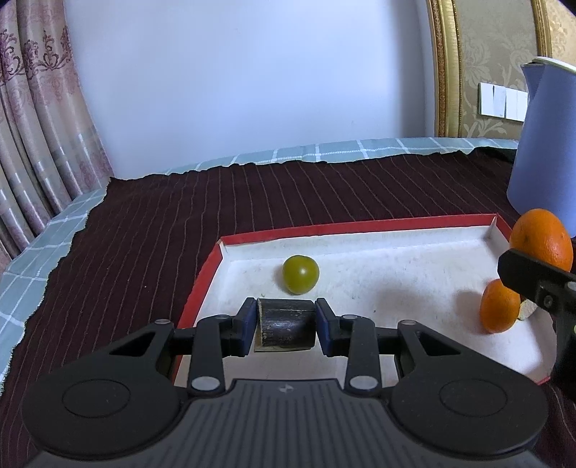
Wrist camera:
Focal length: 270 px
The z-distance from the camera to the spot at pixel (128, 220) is 0.422 meters.
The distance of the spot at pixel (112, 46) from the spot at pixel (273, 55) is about 0.595 meters.
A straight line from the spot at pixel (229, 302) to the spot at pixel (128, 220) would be 0.302 meters long.
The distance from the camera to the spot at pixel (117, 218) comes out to 0.436 meters.
